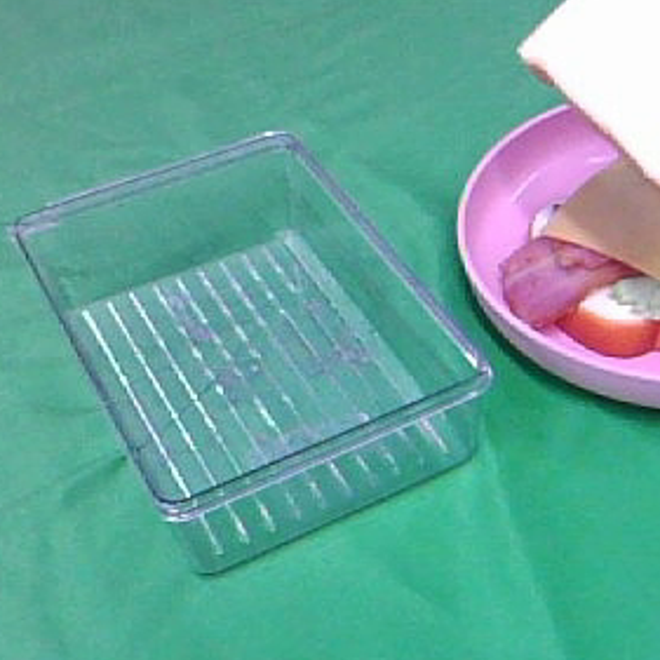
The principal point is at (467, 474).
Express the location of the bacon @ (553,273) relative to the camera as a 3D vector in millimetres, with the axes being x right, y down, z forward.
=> (38, -89, 508)
